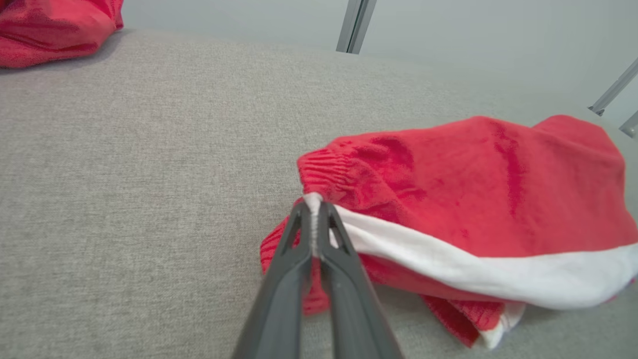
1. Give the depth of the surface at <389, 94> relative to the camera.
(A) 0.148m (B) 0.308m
B
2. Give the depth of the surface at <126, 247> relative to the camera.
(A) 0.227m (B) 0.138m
B
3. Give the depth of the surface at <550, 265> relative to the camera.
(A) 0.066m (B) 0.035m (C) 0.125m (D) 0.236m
C
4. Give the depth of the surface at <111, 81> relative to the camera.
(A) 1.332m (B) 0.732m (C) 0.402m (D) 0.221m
D
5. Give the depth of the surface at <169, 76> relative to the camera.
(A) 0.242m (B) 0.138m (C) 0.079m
A
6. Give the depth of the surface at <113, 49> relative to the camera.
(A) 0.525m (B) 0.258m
B
